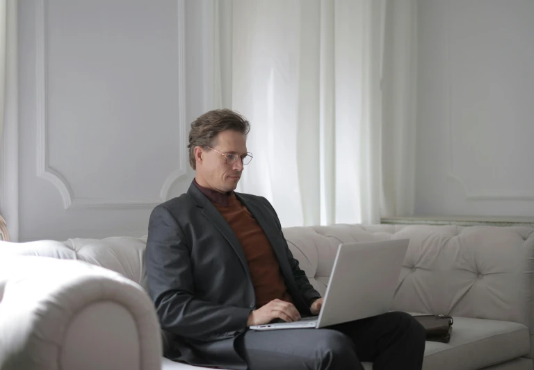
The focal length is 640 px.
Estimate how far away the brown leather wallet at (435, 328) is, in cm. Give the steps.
Opposite edges: (414, 317), (452, 317)
Real span ≈ 13.6 cm
Apparent span = 452 - 414 = 38 px
Depth = focal length * real span / apparent span = 640 * 13.6 / 38 = 229.1 cm
